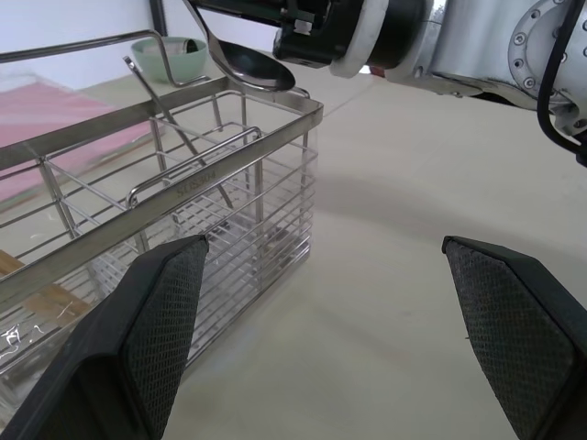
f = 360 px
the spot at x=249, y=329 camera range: 24.9 centimetres
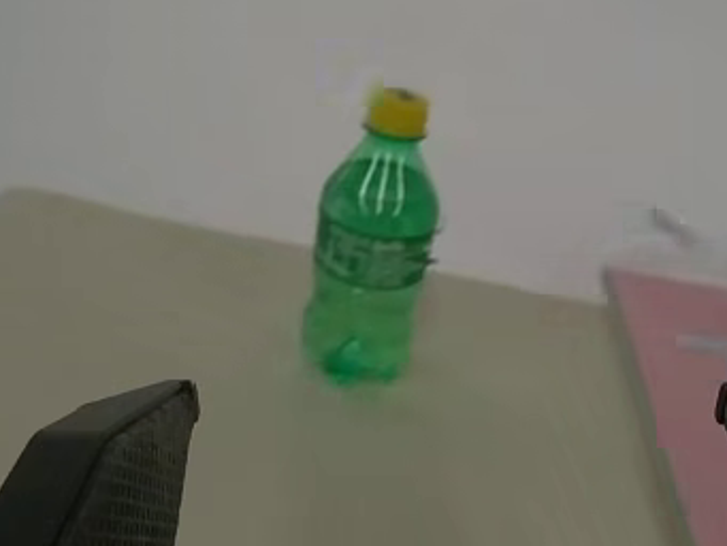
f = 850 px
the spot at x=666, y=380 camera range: 48.8 centimetres
